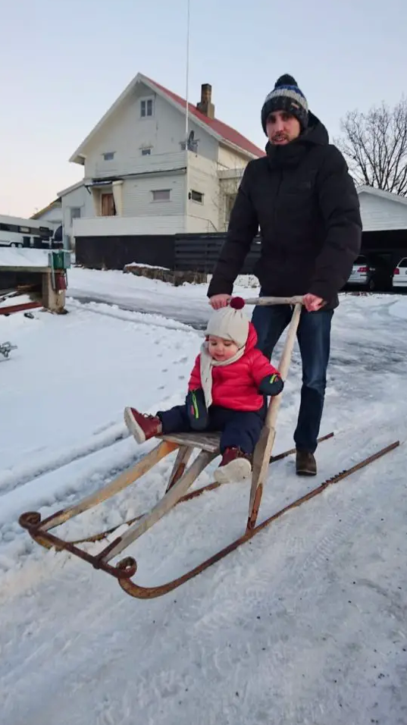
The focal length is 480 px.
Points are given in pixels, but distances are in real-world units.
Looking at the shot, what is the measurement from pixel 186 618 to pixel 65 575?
60 cm

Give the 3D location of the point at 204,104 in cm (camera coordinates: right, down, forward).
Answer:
(5, -1461, 2733)

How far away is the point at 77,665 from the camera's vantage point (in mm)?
1703

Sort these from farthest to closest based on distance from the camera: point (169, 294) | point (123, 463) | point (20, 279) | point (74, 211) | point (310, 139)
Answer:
point (74, 211), point (169, 294), point (20, 279), point (123, 463), point (310, 139)

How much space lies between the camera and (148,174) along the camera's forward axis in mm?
23778

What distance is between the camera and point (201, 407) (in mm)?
2429

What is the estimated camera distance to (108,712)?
1533 millimetres

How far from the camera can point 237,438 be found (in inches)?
87.5

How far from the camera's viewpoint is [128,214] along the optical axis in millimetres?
25073

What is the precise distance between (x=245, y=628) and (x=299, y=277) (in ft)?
6.42

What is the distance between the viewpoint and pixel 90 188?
84.4ft

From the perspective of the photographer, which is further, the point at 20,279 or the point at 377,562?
the point at 20,279

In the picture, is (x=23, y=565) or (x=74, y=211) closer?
(x=23, y=565)

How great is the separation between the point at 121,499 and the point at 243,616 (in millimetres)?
1128

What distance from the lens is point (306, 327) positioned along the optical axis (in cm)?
303

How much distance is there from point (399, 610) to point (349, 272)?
168 cm

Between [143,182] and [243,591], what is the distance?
80.8 feet

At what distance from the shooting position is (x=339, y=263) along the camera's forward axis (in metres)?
2.64

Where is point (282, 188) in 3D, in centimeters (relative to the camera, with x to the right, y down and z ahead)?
(46, -103, 285)

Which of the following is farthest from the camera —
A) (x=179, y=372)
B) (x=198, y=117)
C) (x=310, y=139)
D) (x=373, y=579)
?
(x=198, y=117)

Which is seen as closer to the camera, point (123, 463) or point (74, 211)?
point (123, 463)

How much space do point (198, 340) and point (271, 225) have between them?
14.4 ft

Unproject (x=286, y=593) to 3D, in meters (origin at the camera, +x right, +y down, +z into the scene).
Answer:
(0.35, 0.98, 2.05)
